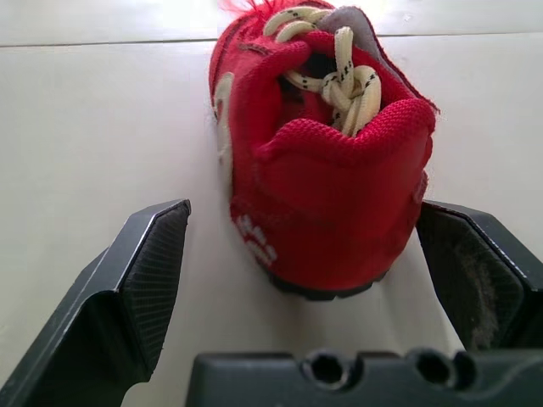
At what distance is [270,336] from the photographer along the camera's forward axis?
0.099 meters

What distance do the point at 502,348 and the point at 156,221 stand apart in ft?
0.255

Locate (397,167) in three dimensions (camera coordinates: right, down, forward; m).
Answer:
(0.026, -0.007, 0.068)

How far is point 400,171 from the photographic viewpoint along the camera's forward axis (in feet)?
0.229

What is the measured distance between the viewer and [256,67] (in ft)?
0.278

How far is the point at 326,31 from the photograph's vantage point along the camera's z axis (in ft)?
0.297

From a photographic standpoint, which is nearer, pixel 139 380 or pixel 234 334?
pixel 139 380

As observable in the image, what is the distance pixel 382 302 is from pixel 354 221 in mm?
46

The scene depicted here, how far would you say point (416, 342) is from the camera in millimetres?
98

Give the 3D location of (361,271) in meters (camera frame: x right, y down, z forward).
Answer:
(0.023, 0.018, 0.085)

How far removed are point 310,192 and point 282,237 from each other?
1.8cm

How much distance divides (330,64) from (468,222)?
0.053 metres

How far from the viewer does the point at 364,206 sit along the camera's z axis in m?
0.070

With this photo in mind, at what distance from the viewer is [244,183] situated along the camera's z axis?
8.4cm

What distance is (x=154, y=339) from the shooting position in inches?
2.74

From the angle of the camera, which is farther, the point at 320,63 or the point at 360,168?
the point at 320,63

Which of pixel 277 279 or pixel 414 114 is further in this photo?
pixel 277 279

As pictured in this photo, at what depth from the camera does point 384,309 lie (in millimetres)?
104

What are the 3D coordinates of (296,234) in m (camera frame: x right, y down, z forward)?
(0.006, 0.008, 0.080)

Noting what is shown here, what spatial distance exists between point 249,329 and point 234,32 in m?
0.102
